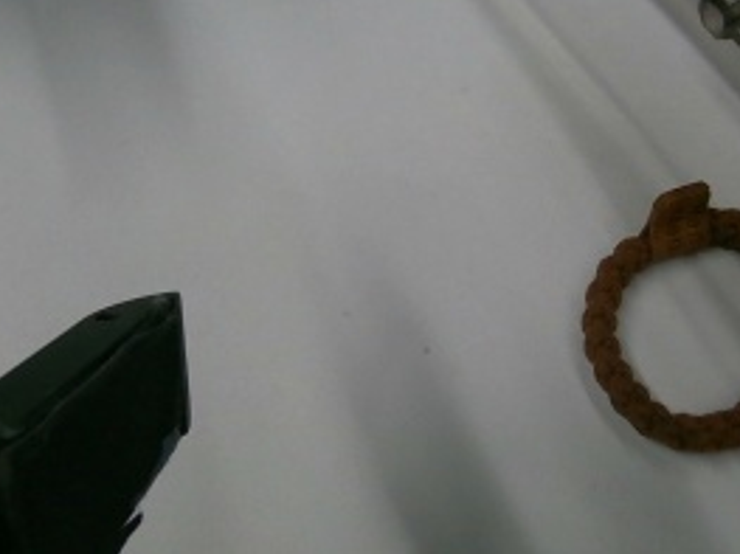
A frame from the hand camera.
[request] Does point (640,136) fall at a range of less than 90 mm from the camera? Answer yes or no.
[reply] No
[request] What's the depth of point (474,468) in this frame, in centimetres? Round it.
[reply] Somewhere near 13 cm.
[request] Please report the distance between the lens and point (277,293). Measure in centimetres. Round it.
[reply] The camera is 16 cm from point (277,293).
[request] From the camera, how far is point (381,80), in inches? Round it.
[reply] Somewhere near 7 in.
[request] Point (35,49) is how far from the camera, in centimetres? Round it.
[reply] Maybe 21 cm.
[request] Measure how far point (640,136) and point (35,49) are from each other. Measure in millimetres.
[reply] 194 mm or so.
